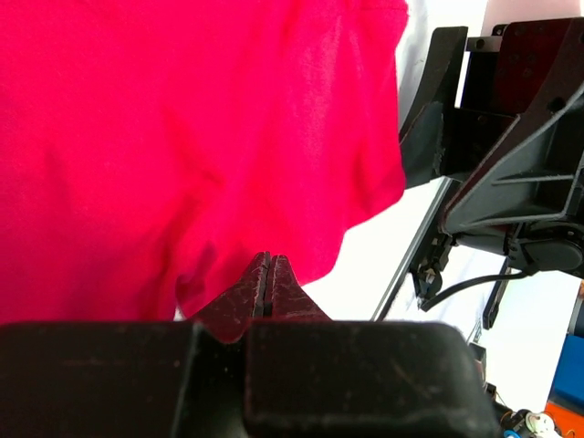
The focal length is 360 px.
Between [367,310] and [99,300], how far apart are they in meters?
0.231

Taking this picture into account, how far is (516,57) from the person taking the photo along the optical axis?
0.208m

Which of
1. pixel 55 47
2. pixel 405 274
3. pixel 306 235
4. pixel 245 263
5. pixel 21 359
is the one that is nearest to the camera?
pixel 21 359

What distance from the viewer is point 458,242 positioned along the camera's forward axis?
15.91 inches

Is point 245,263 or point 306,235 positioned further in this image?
point 306,235

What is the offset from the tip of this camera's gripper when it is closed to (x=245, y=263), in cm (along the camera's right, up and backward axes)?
(-1.3, -0.2, -1.7)

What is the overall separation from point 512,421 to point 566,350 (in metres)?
1.481

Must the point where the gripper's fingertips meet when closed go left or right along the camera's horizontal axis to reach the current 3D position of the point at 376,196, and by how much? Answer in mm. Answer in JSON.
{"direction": "right", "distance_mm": 64}

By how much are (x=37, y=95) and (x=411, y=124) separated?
0.201 meters

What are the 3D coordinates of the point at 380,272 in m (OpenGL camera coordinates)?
(0.082, -0.043, -0.306)

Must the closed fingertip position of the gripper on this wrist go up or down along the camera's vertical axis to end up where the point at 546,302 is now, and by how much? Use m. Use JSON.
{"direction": "down", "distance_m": 0.384}

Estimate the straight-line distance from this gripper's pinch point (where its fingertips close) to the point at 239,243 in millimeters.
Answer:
21

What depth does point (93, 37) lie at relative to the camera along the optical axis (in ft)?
0.335

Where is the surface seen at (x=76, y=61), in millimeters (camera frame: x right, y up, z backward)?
(-59, 46, -100)

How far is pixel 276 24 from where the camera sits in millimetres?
151

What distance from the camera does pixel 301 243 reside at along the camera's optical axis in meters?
0.190

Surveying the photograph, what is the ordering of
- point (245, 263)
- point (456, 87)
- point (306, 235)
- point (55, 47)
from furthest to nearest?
point (456, 87)
point (306, 235)
point (245, 263)
point (55, 47)

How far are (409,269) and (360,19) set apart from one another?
0.792ft

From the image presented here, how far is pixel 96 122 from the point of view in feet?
0.352

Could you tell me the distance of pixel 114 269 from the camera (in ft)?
0.400

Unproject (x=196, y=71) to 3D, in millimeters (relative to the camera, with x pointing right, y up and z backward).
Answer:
(-32, 55, -130)

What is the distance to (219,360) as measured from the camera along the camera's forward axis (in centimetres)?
4.5

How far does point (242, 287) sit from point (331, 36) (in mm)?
135

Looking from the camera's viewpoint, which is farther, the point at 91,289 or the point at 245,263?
the point at 245,263

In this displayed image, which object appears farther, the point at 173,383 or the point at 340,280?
the point at 340,280

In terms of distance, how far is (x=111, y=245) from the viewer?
4.68 inches

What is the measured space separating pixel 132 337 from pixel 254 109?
0.434 ft
